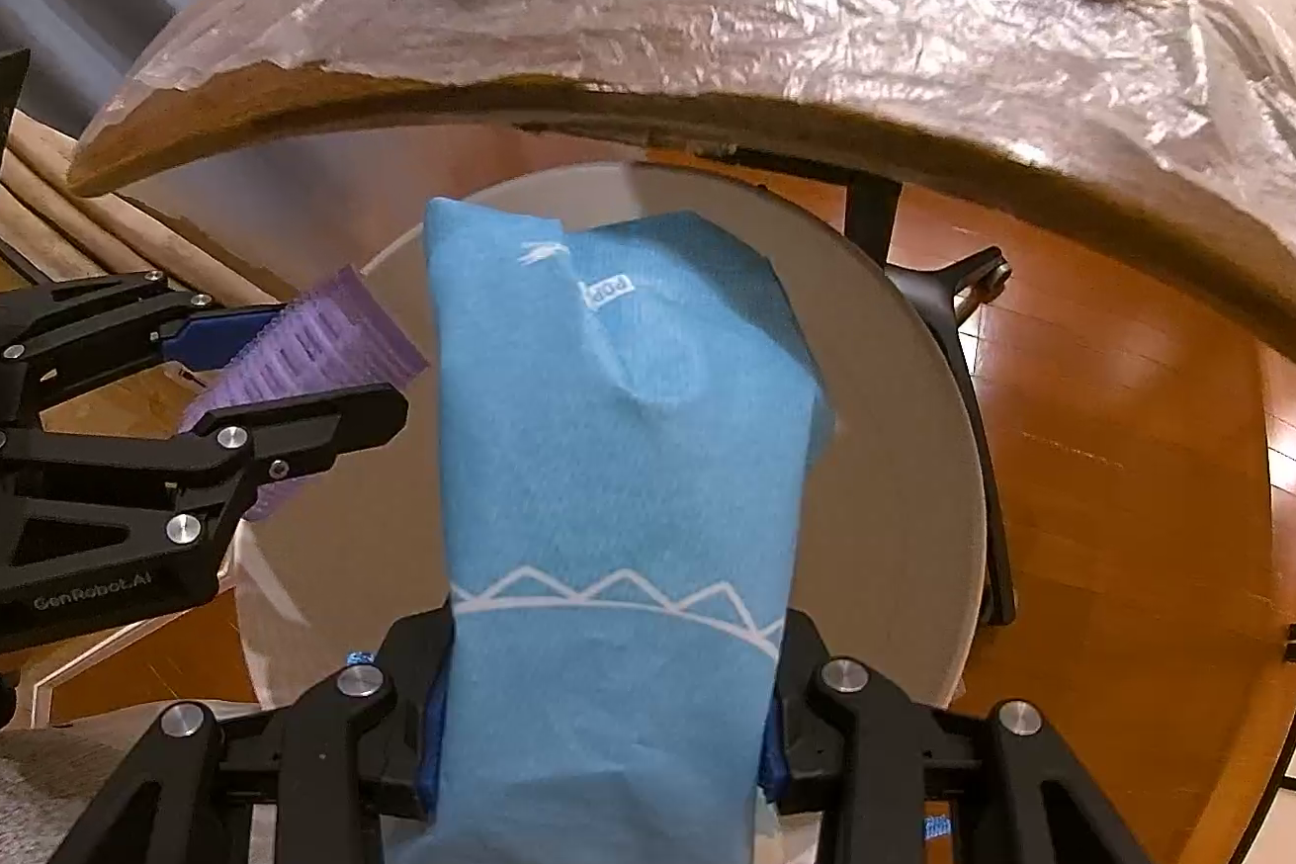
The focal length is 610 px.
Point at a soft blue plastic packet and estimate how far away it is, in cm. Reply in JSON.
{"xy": [613, 505], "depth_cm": 7.8}
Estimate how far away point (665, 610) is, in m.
0.08
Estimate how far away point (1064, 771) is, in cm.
5.1
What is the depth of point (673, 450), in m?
0.08
